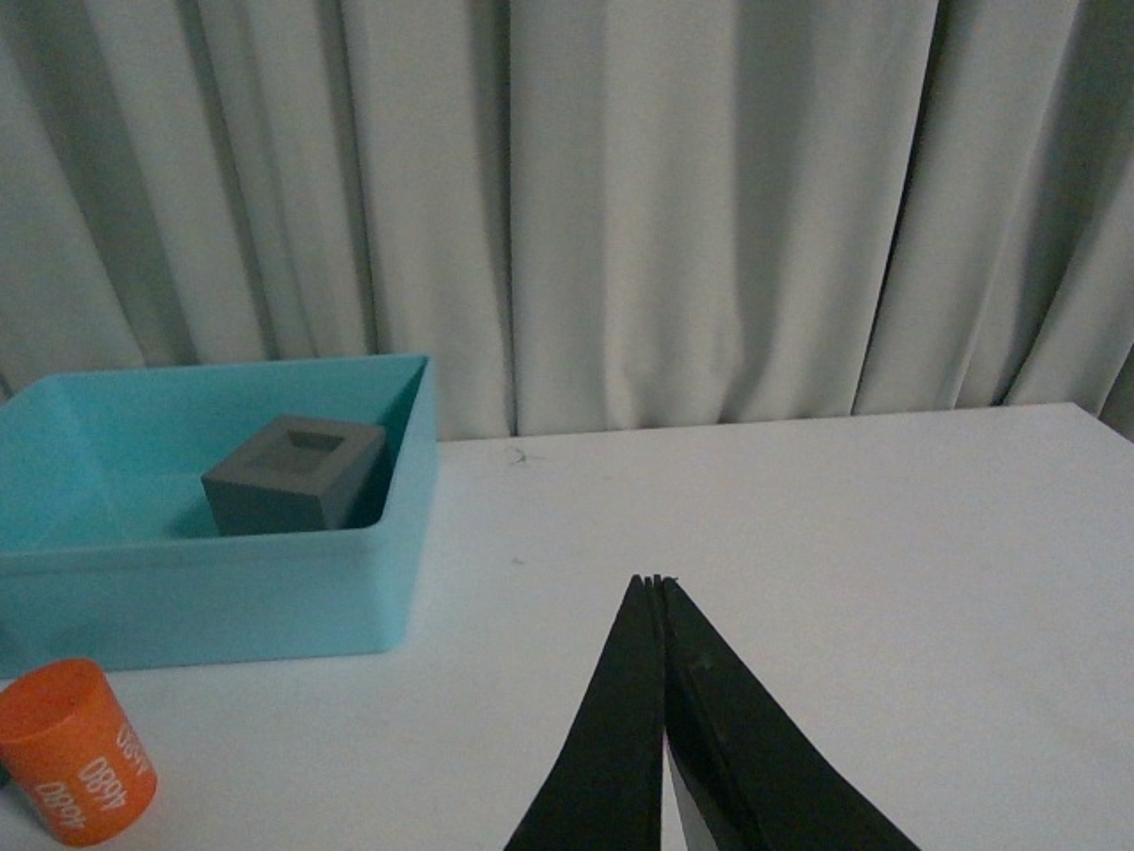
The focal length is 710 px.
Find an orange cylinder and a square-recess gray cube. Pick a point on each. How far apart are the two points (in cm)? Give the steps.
Orange cylinder: pixel (73, 752), depth ≈ 32.0 cm
Square-recess gray cube: pixel (296, 477), depth ≈ 47.0 cm
Offset in the image plane ≈ 12.5 cm
Depth offset = 47.0 - 32.0 = 15.0 cm
Straight-line distance = sqrt(offset in the image plane^2 + depth offset^2) = sqrt(12.5^2 + 15.0^2) = 19.5 cm
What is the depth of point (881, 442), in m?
0.65
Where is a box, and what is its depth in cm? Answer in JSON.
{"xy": [119, 483], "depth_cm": 62.2}
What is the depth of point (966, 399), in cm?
70.1
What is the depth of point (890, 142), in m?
0.52
